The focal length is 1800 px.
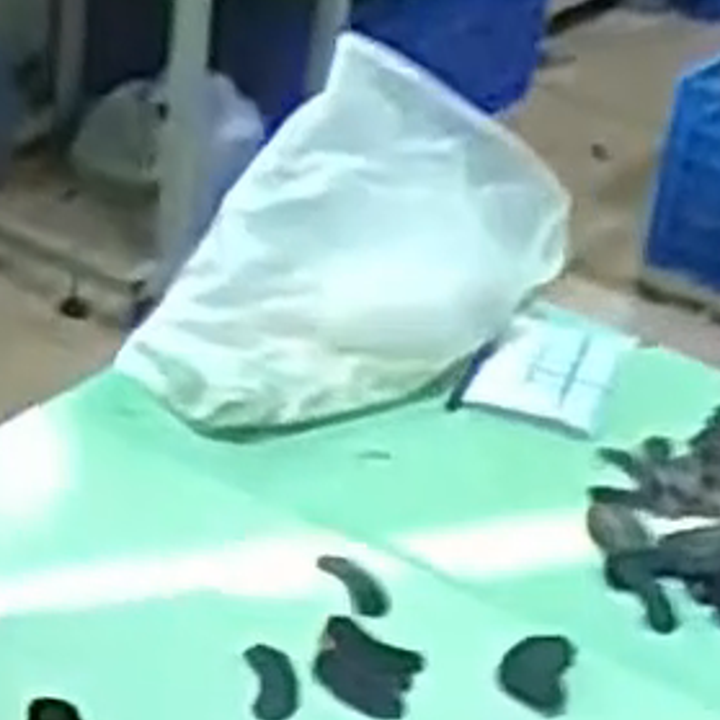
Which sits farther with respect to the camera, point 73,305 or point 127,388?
point 73,305

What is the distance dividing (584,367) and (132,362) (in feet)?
1.35

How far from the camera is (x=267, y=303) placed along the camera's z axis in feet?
5.05

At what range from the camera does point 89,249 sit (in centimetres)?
272.4

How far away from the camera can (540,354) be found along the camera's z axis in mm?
1608

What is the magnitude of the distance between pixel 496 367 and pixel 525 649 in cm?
40.9

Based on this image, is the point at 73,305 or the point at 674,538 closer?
the point at 674,538

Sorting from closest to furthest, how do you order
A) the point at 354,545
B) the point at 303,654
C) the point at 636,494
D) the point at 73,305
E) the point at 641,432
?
the point at 303,654
the point at 354,545
the point at 636,494
the point at 641,432
the point at 73,305

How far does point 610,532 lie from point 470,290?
0.29 metres

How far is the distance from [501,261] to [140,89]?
1.44 metres

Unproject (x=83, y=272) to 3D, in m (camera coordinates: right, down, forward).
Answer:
(-0.412, -0.129, 2.730)

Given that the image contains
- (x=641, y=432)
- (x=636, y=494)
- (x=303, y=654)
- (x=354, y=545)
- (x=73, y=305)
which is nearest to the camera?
(x=303, y=654)

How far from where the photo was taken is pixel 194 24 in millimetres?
2561

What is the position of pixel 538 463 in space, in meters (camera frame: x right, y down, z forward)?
(0.147, 0.085, 1.473)

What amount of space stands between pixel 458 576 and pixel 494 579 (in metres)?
0.03

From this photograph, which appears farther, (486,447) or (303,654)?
(486,447)

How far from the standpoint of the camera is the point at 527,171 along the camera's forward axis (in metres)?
1.60

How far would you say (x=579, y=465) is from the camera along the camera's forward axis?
58.22 inches

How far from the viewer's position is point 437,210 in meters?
1.56

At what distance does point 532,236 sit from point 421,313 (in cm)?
12.3

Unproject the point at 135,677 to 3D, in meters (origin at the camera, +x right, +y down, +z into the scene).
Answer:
(-0.141, 0.199, 1.124)

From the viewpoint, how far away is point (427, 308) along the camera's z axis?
1568 mm

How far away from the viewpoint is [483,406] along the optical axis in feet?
5.15
